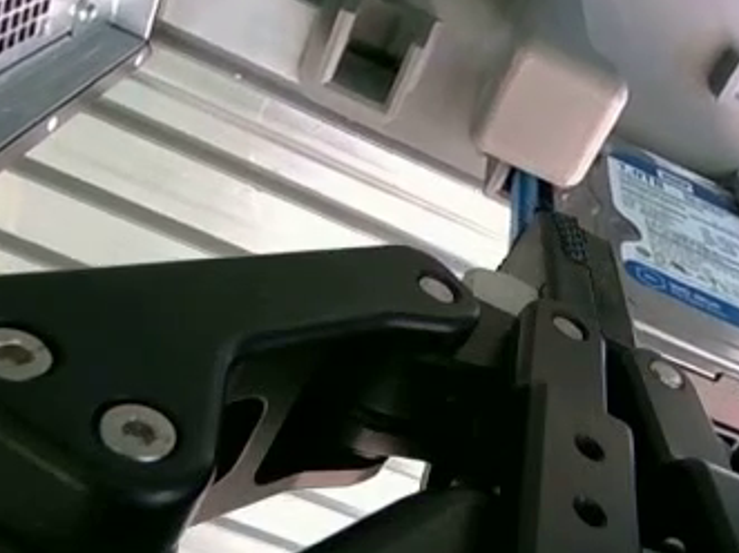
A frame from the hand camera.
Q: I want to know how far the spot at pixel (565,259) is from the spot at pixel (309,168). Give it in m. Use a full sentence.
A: In the real scene, the spot at pixel (565,259) and the spot at pixel (309,168) are separated by 0.24 m, point to point.
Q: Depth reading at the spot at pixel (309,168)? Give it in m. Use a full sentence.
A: The estimated depth of the spot at pixel (309,168) from the camera is 0.37 m.
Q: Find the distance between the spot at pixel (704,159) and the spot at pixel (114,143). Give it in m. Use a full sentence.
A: The straight-line distance between the spot at pixel (704,159) and the spot at pixel (114,143) is 0.24 m.
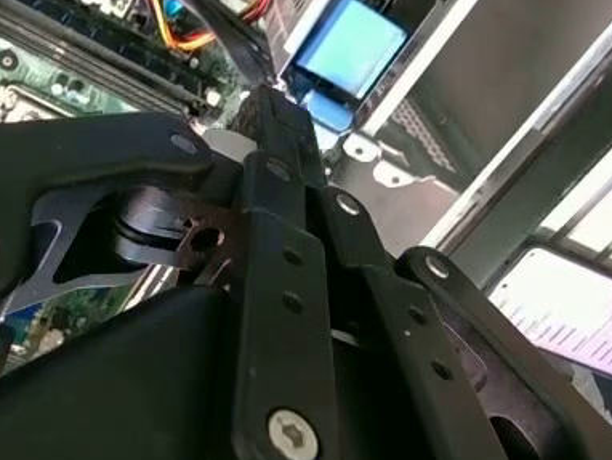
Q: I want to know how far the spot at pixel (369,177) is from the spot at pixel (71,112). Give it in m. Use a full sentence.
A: In the real scene, the spot at pixel (369,177) and the spot at pixel (71,112) are separated by 0.17 m, point to point.
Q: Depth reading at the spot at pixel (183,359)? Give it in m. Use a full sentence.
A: The estimated depth of the spot at pixel (183,359) from the camera is 0.08 m.
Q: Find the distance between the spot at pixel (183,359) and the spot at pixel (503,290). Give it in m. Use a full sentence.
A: The straight-line distance between the spot at pixel (183,359) and the spot at pixel (503,290) is 0.42 m.
